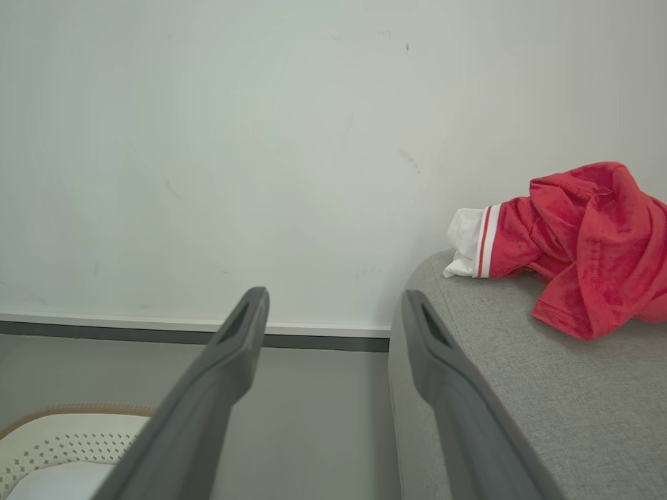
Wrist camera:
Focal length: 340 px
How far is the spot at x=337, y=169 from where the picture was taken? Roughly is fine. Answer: approx. 606 millimeters
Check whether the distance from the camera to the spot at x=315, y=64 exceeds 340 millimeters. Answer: yes
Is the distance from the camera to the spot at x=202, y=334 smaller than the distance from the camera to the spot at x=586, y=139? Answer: no
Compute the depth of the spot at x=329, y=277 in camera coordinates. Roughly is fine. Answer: approx. 702 millimeters
